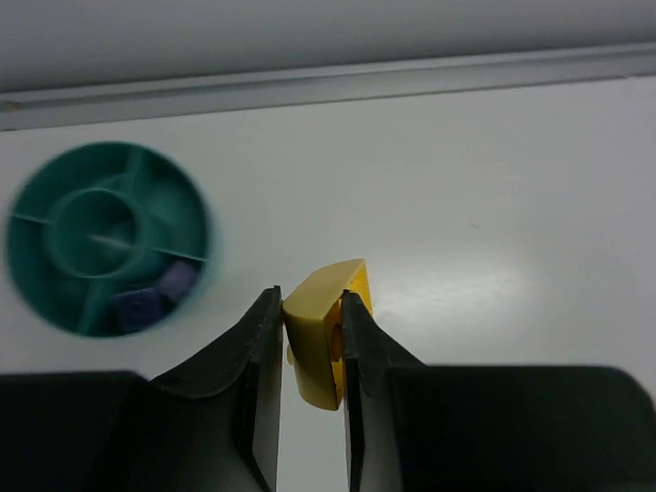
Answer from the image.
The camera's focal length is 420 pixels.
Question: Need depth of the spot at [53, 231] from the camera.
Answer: Approx. 10.8 in

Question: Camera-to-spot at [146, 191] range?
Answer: Approx. 13.3 in

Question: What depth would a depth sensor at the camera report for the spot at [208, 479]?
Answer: Approx. 2.5 in

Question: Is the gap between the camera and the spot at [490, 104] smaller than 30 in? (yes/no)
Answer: Yes

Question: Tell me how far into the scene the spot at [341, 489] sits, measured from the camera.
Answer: Approx. 15.5 in

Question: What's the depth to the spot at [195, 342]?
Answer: Approx. 15.6 in

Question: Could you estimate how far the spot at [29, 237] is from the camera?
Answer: Approx. 11.9 in

